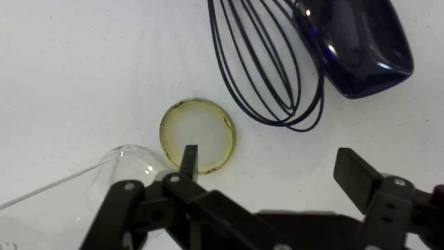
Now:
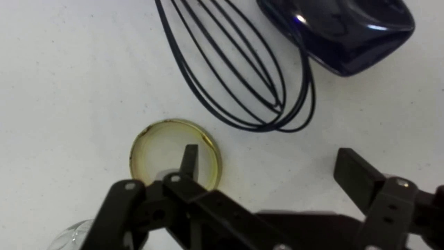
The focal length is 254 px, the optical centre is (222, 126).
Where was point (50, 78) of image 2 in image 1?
[101, 43]
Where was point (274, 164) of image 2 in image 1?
[278, 152]
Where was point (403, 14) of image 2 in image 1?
[406, 61]
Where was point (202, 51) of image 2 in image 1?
[237, 48]
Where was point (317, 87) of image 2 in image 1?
[325, 100]
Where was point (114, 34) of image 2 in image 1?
[164, 17]
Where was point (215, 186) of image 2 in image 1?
[226, 161]
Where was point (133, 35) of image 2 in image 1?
[180, 21]
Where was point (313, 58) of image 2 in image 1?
[328, 78]
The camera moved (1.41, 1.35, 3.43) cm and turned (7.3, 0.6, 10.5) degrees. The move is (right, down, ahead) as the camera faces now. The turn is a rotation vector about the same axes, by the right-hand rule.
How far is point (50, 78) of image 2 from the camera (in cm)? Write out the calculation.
Match in image 1: (101, 43)
Lens distortion: small
Without the rotation = (101, 43) rotated by (-7.3, -0.6, -10.5) degrees = (91, 100)
Disparity in x = 91 - 50 = 41 px
Pixels from centre = 91 - 222 = -131 px
Depth = (focal length * move right - pixels from centre * move ahead) / disparity = (254 * 1.41 - (-131) * 3.43) / 41 = (358.14 - (-449.33)) / 41 = 807.47 / 41 = 19.7 cm
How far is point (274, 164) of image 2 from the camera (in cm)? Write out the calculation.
Match in image 1: (278, 152)
Lens distortion: small
Without the rotation = (278, 152) rotated by (-7.3, -0.6, -10.5) degrees = (283, 174)
Disparity in y = 174 - 164 = 10 px
Pixels from centre = 174 - 126 = 48 px
Depth = (focal length * move down - pixels from centre * move ahead) / disparity = (254 * 1.35 - 48 * 3.43) / 10 = (342.9 - 164.64) / 10 = 178.26 / 10 = 17.8 cm
